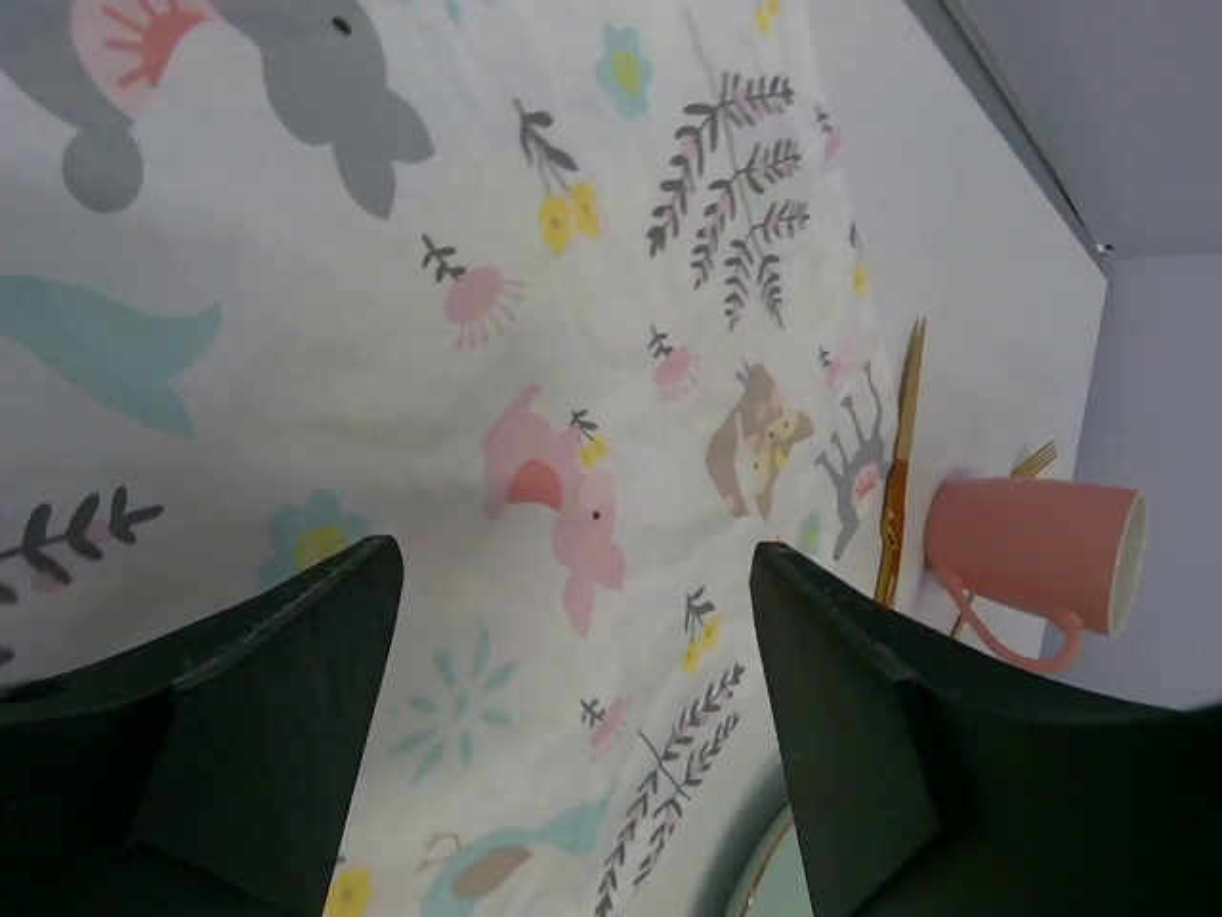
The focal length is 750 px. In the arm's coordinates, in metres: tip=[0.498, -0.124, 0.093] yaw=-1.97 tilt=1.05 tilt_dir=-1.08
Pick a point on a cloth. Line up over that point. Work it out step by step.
Cloth: at (489, 285)
Spot straight below the gripper: (406, 513)
Offset right in the picture ≈ 0.026 m
Offset up in the picture ≈ 0.057 m
Picture right, in the arm's axes = (cos(yaw), sin(yaw)) = (cos(-1.97), sin(-1.97)) = (-0.389, -0.921)
Picture up, in the arm's axes = (-sin(yaw), cos(yaw)) = (0.921, -0.389)
Move = offset right · picture right + offset up · picture up = 0.026 · (-0.389, -0.921) + 0.057 · (0.921, -0.389) = (0.042, -0.046) m
Goal = tip + move = (0.498, -0.124) + (0.042, -0.046) = (0.540, -0.170) m
Length of the move = √(0.042² + (-0.046)²) = 0.062 m
Lined up to begin with (within 0.02 m)? 0.062 ≥ 0.02, so no
